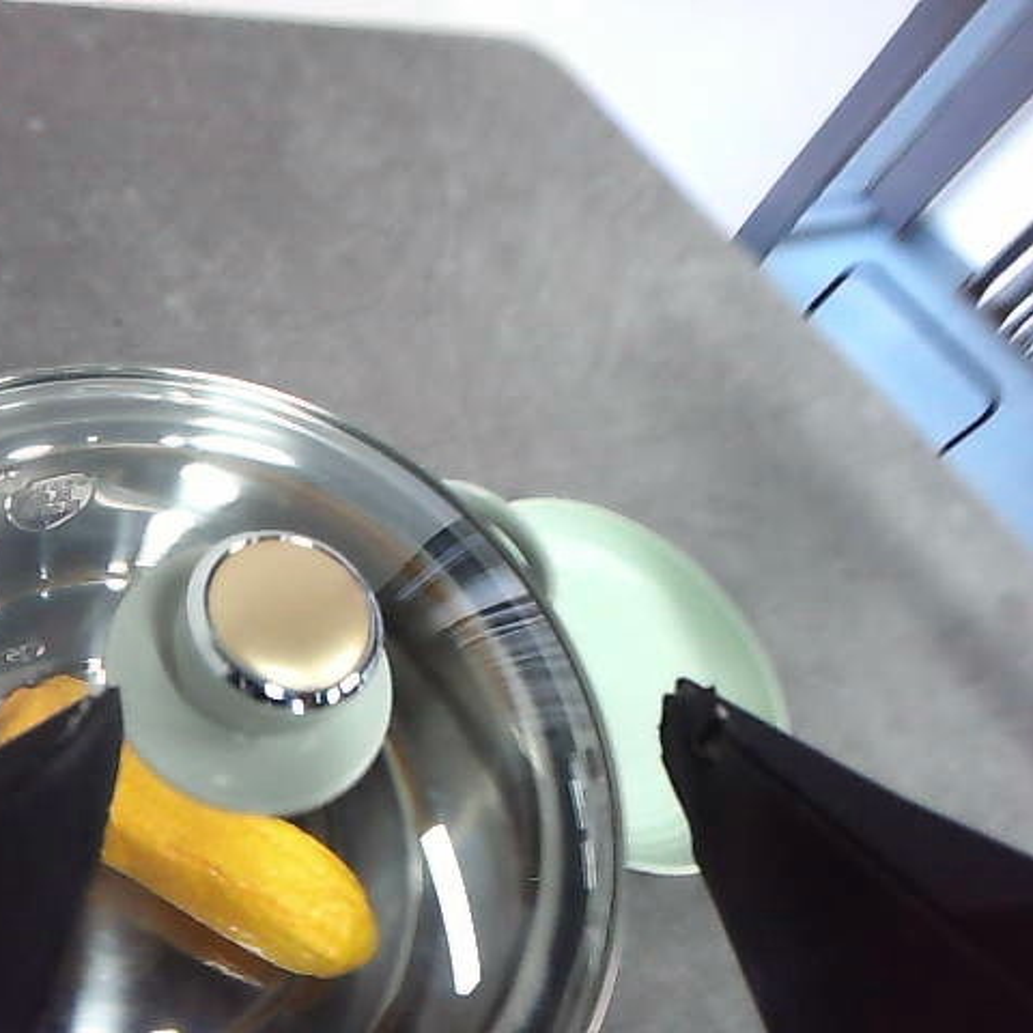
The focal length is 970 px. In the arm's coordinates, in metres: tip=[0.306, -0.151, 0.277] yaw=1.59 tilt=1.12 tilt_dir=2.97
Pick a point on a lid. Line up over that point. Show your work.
Lid: at (102, 526)
Spot straight below the gripper: below the image
Offset right in the image ≈ -0.044 m
Offset up in the image ≈ 0.151 m
Image right, in the arm's axes = (cos(yaw), sin(yaw)) = (cos(1.59), sin(1.59)) = (-0.019, 1.000)
Image up, in the arm's axes = (-sin(yaw), cos(yaw)) = (-1.000, -0.019)
Move = offset right × image right + offset up × image up = -0.044 × (-0.019, 1.000) + 0.151 × (-1.000, -0.019) = (-0.150, -0.047) m
Goal = tip + move = (0.306, -0.151) + (-0.150, -0.047) = (0.156, -0.198) m
Distance to move = √((-0.150)² + (-0.047)²) = 0.157 m
Already lined up (within 0.02 m)? 0.157 ≥ 0.02, so no
